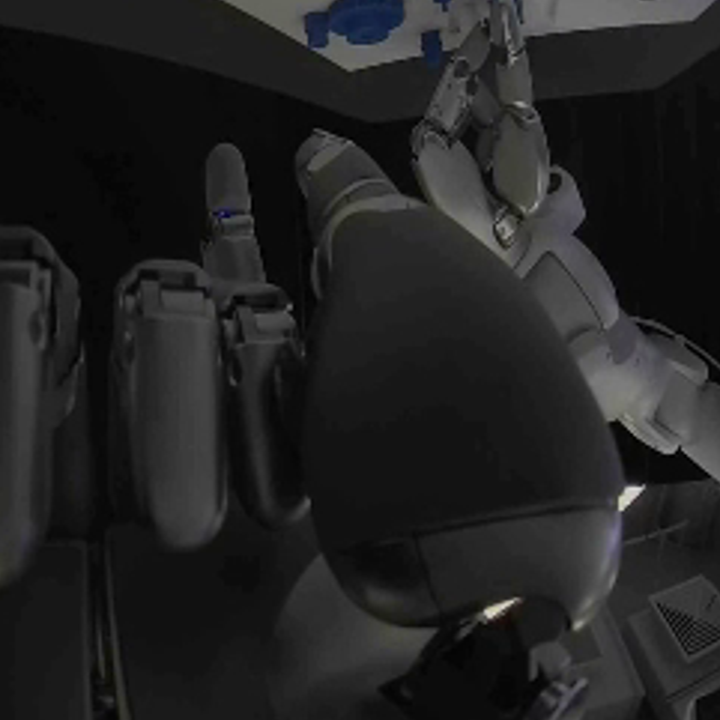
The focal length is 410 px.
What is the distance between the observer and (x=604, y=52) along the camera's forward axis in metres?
0.381

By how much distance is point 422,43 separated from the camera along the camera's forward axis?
31.6cm

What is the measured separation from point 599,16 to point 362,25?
22.0 centimetres

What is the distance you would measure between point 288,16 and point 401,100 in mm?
376

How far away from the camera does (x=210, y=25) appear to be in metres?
0.253

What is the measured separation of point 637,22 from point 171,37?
1.409ft

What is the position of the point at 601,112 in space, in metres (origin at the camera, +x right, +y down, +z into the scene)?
(0.803, -0.583, 1.058)

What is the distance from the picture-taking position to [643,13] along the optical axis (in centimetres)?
24.8

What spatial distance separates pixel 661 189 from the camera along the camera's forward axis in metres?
1.117

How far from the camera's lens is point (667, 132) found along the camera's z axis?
3.444ft

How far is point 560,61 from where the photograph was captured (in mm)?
418

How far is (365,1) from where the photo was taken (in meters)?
0.228

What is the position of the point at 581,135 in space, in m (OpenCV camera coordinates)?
(0.701, -0.510, 1.054)

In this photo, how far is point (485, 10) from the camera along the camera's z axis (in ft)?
0.828

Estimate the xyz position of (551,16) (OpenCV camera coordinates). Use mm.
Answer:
(176, -225, 272)
